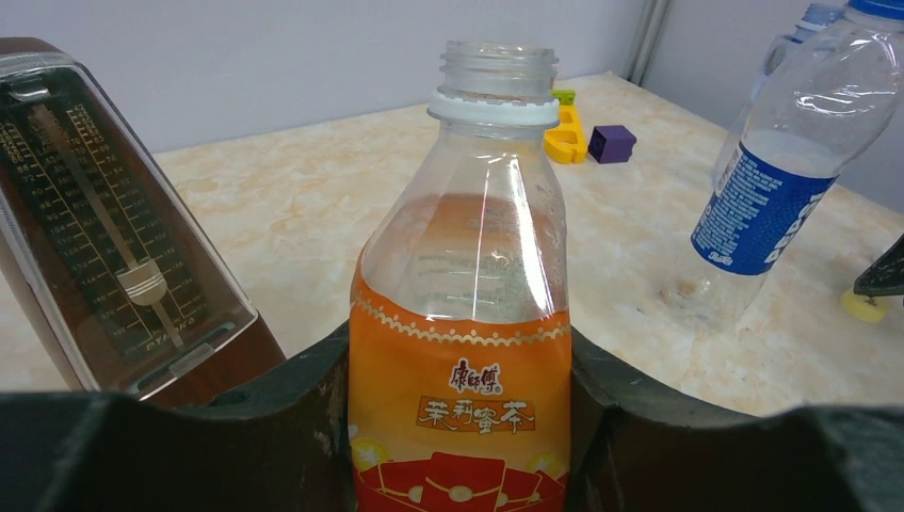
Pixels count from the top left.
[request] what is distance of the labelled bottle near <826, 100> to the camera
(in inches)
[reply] Approximately 9.3 inches.
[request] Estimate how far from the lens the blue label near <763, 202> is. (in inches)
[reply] Approximately 10.7 inches.
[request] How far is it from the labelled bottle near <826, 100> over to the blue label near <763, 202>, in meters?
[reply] Approximately 0.061 meters.
